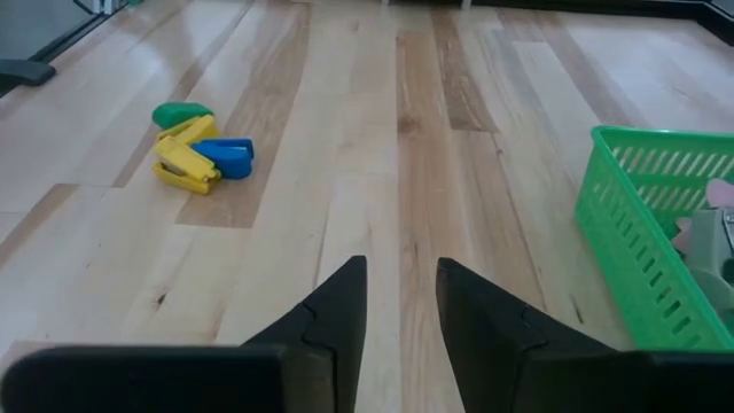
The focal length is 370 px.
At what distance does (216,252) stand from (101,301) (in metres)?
0.058

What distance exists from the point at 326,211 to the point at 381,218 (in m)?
0.035

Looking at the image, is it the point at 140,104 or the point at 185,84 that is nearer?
the point at 140,104

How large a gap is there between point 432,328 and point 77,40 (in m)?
0.438

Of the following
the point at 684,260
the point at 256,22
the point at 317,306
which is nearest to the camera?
the point at 317,306

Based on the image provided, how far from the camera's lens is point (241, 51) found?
37.5 cm

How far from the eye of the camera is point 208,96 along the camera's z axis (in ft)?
1.037

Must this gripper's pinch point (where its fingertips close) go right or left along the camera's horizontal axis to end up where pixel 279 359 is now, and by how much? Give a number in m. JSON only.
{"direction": "left", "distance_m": 0.019}

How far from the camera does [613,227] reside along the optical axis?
0.635 ft

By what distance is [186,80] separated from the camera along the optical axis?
13.06 inches

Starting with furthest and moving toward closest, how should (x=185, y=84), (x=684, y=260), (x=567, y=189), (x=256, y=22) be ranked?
1. (x=256, y=22)
2. (x=185, y=84)
3. (x=567, y=189)
4. (x=684, y=260)

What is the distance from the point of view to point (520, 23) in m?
0.461

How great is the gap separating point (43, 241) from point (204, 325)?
0.372 ft

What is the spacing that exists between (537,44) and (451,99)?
0.571ft

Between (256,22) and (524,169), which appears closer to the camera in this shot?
(524,169)

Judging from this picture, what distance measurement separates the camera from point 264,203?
236 mm

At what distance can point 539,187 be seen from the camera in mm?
259

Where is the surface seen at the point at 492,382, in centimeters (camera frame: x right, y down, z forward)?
(2.3, 3.3, 6.9)

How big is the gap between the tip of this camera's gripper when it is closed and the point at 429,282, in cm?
9.9

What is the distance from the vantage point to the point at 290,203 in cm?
23.7

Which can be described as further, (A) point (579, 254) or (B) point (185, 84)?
(B) point (185, 84)

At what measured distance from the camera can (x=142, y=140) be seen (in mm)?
272

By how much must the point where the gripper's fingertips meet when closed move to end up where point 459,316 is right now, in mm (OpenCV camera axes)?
(11, 6, -23)

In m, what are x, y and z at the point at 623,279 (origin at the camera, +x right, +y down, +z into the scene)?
(0.129, 0.036, 0.187)

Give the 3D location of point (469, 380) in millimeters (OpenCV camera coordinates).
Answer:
(22, 37, 81)

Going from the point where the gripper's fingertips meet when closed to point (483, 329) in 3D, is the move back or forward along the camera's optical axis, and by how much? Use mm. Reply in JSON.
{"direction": "back", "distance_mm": 37}

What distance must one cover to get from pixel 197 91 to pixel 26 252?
17.7cm
